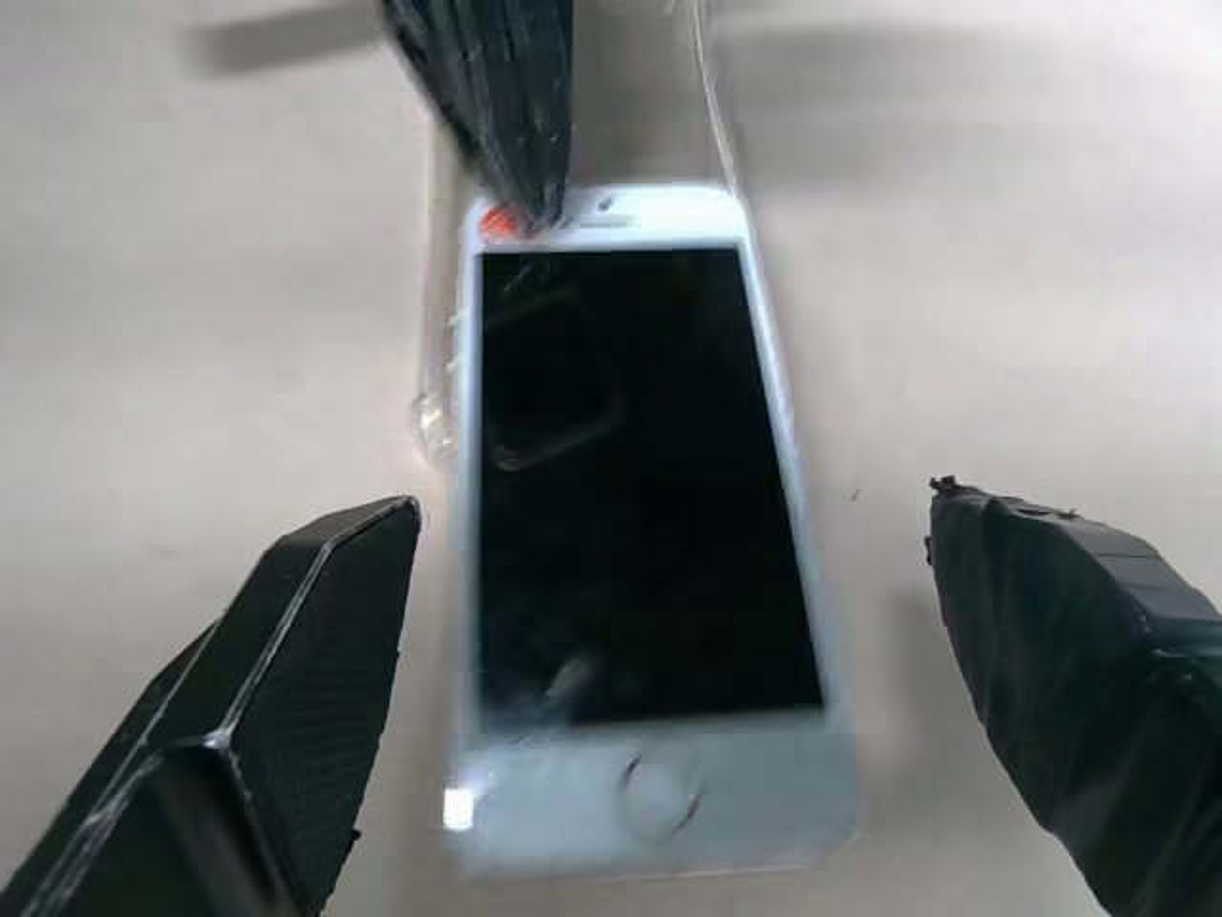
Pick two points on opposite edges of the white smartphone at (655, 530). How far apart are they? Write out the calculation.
Actual size ~ 5.3 cm
Opposite edges: (459, 530), (808, 530)
Size in pixels = 808 - 459 = 349 px
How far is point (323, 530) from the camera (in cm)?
7.9
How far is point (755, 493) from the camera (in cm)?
11.7
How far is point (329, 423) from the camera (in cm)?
13.4
